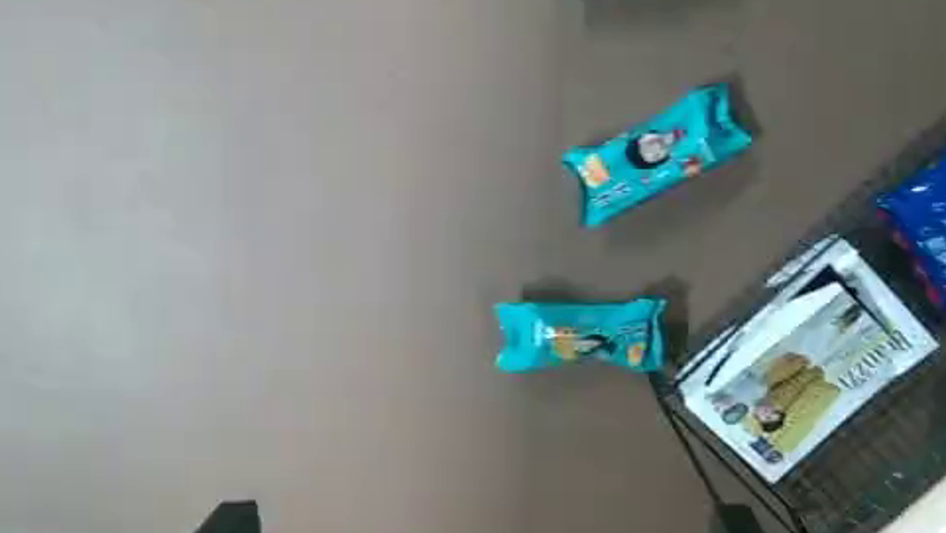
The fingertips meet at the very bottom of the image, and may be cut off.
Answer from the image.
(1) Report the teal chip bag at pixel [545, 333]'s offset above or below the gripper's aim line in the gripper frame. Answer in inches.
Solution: down: 2.2 in
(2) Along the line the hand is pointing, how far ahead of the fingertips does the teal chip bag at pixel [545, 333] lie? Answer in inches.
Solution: 15.2 in
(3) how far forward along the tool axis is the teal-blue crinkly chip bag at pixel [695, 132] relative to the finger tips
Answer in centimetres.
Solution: 37.6 cm
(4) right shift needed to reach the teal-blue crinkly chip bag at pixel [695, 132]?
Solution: yes
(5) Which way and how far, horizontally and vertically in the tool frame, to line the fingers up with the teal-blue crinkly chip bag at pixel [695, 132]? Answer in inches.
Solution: right: 4.6 in / up: 3.4 in
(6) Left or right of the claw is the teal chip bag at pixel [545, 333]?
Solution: right
